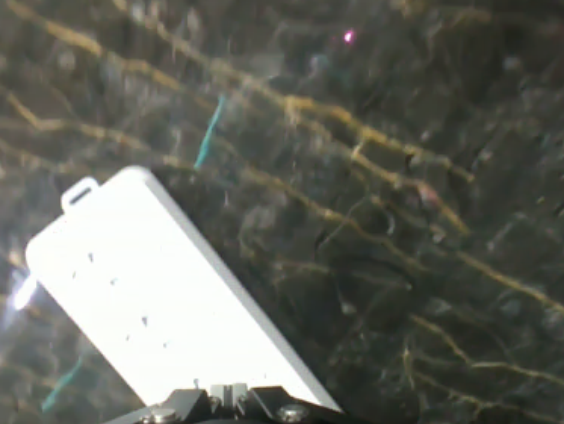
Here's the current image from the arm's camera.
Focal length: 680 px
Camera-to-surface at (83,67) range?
337 millimeters
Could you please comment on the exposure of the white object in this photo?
It is overexposed, so much of its surface detail is washed out.
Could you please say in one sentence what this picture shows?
A white object that looks like a power strip lies on a dark, marble-patterned surface, with a dark gripper visible at the bottom edge.
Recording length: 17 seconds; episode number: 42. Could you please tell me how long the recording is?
17 seconds
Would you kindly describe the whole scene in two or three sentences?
A long white object with rounded corners, small dark holes and a loop at one end lies diagonally on a dark surface with golden-brown veins. Two thin teal marks or strips are visible on the surface, along with a bright reflection at the left and a small pink spot near the top. Part of a dark gripper shows at the bottom edge.
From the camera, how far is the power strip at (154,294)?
332 millimeters
